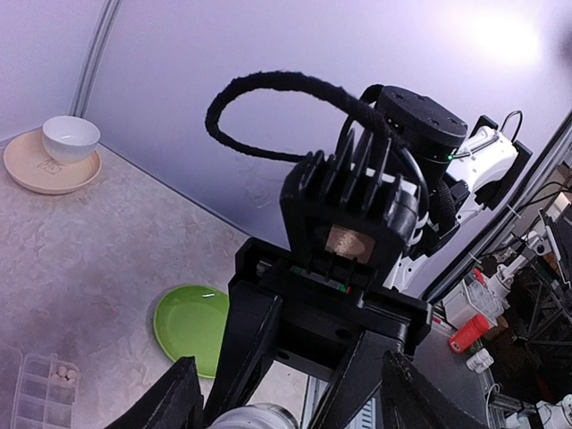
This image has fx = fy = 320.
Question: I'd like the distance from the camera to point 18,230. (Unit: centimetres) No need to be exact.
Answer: 35 cm

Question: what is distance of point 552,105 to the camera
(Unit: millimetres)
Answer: 487 mm

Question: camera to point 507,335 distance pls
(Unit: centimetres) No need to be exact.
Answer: 253 cm

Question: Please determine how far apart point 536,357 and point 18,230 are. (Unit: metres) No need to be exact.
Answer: 3.82 m

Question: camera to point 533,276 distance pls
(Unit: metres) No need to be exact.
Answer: 3.10 m

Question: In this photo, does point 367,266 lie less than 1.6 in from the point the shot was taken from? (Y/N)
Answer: N

